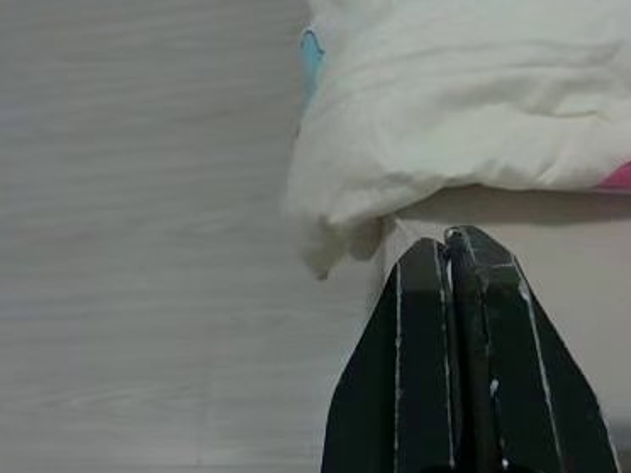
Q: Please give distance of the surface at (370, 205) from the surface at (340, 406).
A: 369 mm
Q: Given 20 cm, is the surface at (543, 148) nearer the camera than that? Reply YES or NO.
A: NO
